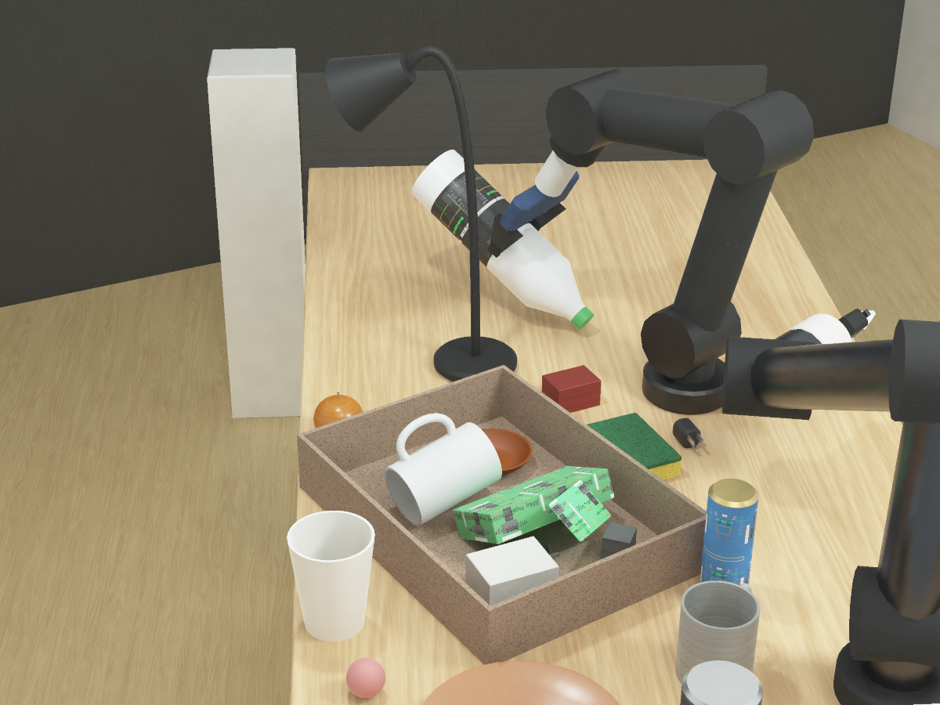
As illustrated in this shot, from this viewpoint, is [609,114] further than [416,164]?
No

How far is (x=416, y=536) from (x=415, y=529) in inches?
0.49

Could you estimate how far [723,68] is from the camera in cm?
281.1

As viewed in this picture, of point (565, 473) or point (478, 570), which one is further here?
point (565, 473)

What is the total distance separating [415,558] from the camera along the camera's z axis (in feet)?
5.840

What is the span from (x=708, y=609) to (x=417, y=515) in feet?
1.271

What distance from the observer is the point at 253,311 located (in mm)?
3783

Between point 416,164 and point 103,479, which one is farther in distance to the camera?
point 103,479

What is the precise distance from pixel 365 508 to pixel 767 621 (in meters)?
0.458

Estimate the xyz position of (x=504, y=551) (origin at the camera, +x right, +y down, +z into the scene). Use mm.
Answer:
(37, 214, 1778)

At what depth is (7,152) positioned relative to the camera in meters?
4.222

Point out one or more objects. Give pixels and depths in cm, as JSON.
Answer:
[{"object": "box", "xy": [526, 504], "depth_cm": 184.8}, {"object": "block", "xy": [617, 539], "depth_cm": 184.7}]

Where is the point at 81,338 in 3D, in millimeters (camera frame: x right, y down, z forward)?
(-1004, -37, 4262)

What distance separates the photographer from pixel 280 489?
144.42 inches

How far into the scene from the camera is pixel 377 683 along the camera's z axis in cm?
164.9

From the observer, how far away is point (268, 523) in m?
3.554

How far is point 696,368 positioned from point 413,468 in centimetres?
44.4

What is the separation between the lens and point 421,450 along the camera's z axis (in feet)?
6.269
